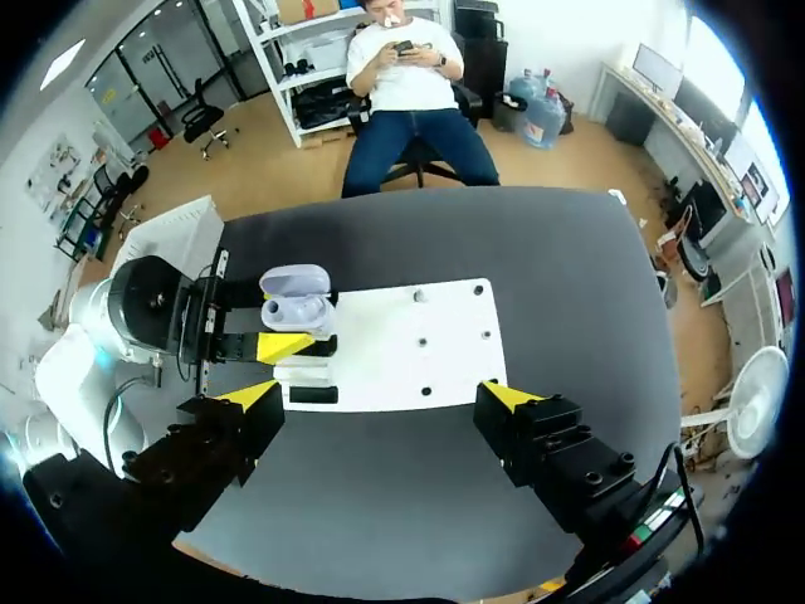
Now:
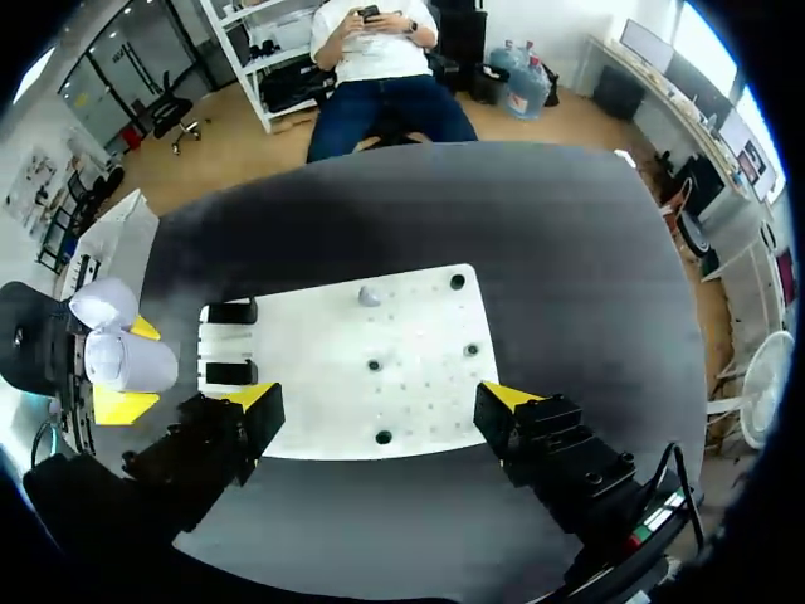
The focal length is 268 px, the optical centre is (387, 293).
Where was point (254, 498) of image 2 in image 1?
[312, 458]
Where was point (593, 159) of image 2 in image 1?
[591, 199]
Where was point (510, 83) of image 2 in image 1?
[527, 113]
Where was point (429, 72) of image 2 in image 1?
[455, 105]
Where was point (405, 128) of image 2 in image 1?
[432, 157]
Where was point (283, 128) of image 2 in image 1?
[313, 145]
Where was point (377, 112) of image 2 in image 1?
[408, 141]
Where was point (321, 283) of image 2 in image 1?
[382, 288]
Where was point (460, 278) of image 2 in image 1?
[480, 288]
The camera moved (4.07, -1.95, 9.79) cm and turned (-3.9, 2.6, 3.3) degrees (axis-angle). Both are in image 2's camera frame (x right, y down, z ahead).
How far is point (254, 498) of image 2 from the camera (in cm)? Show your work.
Match in image 1: (312, 458)
Lens distortion: too large to triangulate
Depth ≈ 18.4 cm
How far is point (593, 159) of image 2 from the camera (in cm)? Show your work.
Match in image 1: (591, 199)
Lens distortion: too large to triangulate
Depth ≈ 28.5 cm
